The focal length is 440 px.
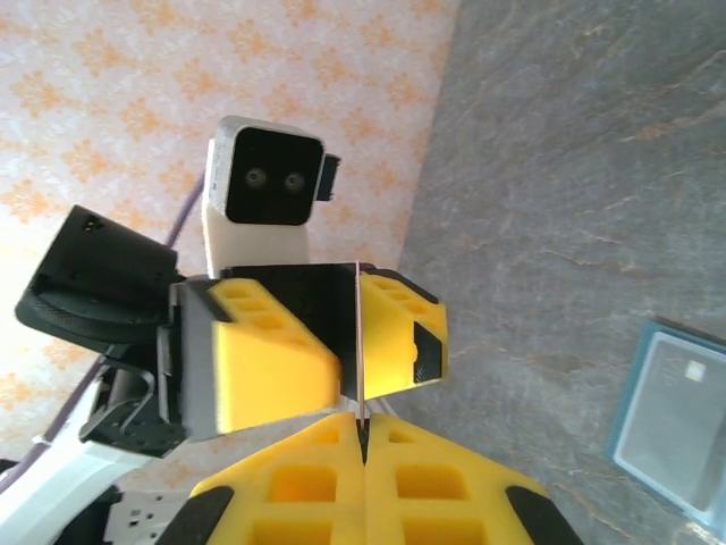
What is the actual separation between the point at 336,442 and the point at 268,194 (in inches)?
5.35

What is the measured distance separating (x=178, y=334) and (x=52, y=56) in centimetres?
59.3

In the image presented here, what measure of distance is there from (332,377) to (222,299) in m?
0.048

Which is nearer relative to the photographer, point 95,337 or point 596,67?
point 95,337

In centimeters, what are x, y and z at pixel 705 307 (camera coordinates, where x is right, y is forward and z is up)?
(21.1, 27.4, -2.4)

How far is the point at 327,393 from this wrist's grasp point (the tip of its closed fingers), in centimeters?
3.6

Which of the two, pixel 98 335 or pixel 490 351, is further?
pixel 490 351

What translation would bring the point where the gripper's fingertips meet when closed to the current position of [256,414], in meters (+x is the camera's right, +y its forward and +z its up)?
(-0.032, 0.034, -0.007)

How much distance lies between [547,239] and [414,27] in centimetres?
47.0

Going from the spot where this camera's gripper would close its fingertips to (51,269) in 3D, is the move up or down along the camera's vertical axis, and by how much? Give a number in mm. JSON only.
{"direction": "up", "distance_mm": 35}

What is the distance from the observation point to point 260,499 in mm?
61

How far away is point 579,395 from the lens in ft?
1.156

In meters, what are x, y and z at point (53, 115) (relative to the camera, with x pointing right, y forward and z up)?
(-0.414, 0.579, 0.203)

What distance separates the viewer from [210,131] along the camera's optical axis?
0.644m

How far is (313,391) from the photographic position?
127 mm

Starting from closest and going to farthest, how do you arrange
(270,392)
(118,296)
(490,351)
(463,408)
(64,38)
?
(270,392)
(118,296)
(490,351)
(463,408)
(64,38)

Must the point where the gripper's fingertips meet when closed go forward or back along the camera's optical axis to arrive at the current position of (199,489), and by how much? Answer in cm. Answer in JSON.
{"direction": "back", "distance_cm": 3.1}

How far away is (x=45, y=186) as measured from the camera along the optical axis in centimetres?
59.5

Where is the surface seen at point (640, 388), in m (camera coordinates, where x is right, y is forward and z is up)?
(0.182, 0.293, -0.080)

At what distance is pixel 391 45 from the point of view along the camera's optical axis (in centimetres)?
69.9

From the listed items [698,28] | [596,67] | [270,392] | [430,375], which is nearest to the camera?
[270,392]

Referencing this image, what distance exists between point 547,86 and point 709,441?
13.33 inches

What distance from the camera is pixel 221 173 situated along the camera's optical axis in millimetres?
182

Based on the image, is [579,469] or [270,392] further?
[579,469]

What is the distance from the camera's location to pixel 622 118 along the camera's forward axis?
351 mm

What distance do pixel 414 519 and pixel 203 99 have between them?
0.682m

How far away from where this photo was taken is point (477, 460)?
71 millimetres
